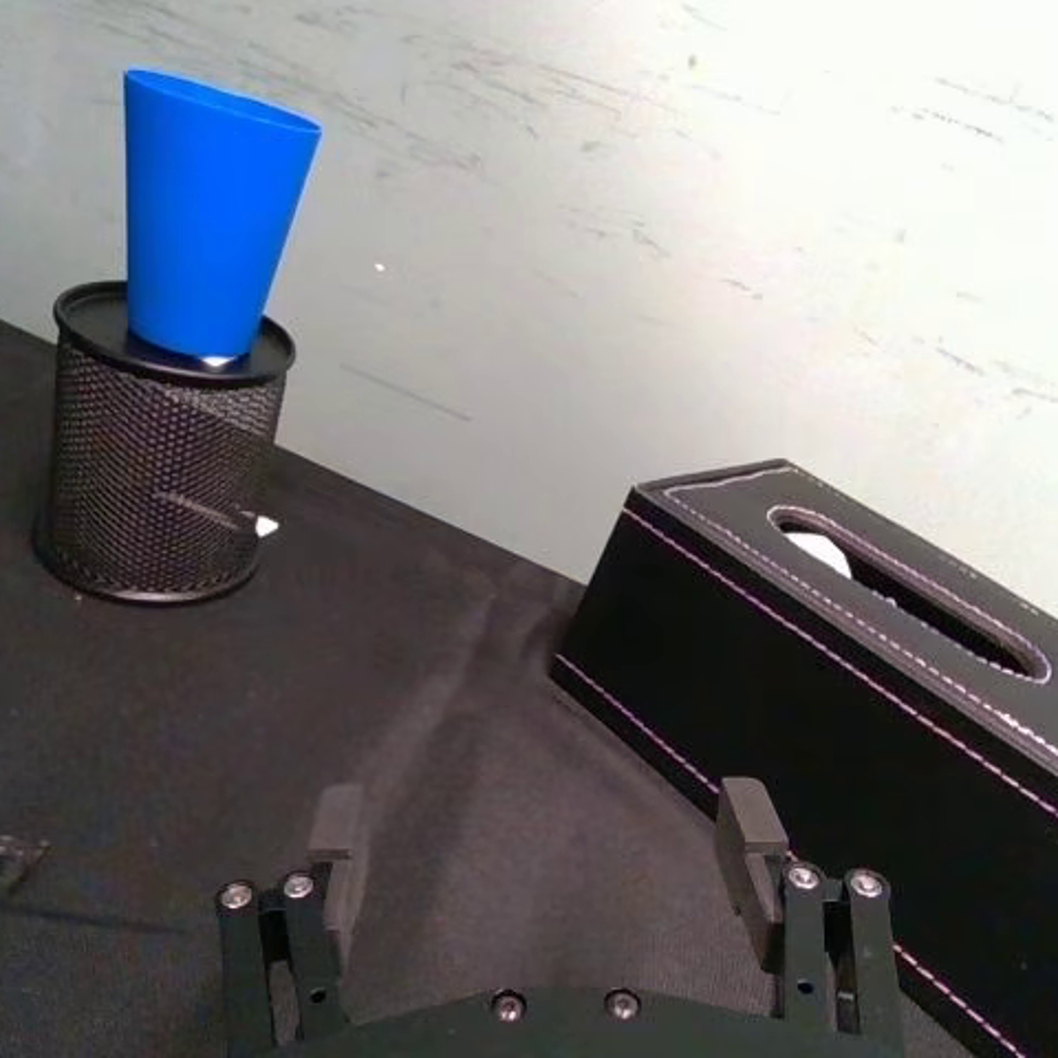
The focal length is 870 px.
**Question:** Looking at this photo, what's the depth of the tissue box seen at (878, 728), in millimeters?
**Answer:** Around 277 millimeters.

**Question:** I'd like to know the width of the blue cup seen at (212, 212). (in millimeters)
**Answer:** Best guess: 51 millimeters.

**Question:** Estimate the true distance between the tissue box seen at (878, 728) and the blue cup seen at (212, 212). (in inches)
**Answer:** The distance is about 10.5 inches.

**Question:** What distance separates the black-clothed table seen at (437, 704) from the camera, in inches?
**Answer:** 13.1 inches, roughly.

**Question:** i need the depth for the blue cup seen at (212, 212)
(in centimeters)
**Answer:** About 27.1 centimeters.

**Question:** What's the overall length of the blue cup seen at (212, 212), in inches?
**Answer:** around 3.7 inches

